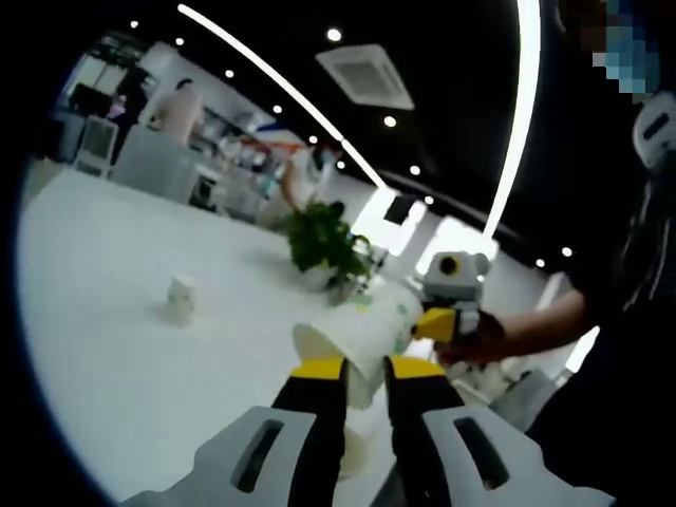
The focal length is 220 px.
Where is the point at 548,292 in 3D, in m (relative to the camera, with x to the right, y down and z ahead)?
(4.194, 0.731, 3.696)

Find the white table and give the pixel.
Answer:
[116, 370]

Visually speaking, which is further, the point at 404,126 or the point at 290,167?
the point at 404,126

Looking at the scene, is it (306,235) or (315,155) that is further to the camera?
(315,155)

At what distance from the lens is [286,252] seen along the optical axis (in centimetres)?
110.3

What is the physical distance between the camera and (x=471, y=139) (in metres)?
2.51

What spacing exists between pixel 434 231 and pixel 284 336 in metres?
5.03

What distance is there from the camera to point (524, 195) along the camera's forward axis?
2.81 metres

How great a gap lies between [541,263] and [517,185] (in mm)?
2447

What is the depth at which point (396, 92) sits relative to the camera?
1831 mm

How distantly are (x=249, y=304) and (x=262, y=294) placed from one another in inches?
3.43

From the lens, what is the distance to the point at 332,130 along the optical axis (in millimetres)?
3813

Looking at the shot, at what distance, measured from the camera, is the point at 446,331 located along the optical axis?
169 mm

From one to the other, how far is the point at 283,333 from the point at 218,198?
2389mm

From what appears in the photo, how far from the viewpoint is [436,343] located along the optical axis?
0.26m

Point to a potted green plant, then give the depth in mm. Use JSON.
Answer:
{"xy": [322, 241], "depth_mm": 730}

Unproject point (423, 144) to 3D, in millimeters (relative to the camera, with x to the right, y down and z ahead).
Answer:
(1042, -1944, 3346)

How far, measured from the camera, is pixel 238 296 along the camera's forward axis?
49.0 cm

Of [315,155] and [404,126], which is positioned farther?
[404,126]
